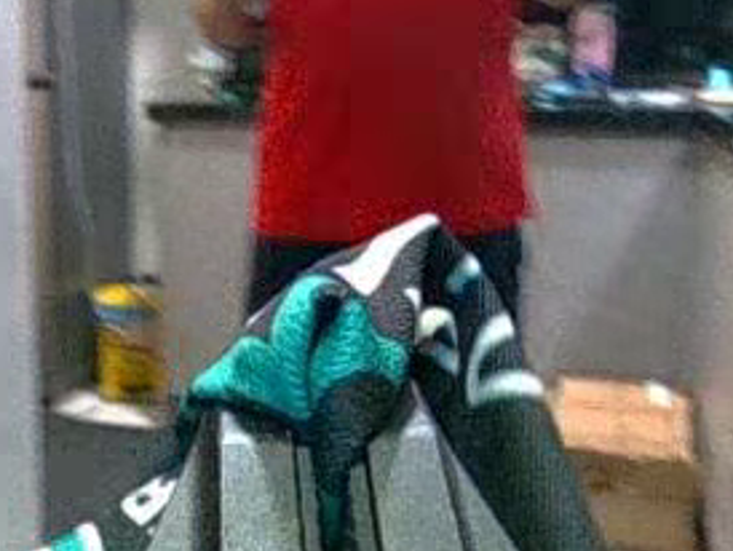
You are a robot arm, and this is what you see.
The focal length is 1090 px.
The point at (282,415) has a depth from the camera of 94 mm.
The point at (573,544) has a depth from the camera of 98 mm.
The point at (175,541) has a depth from the camera of 83 mm.
The point at (429,367) has a depth from the camera of 116 mm.
The point at (512,480) has a depth from the camera of 106 mm.
The point at (335,383) has a depth from the camera of 96 mm.
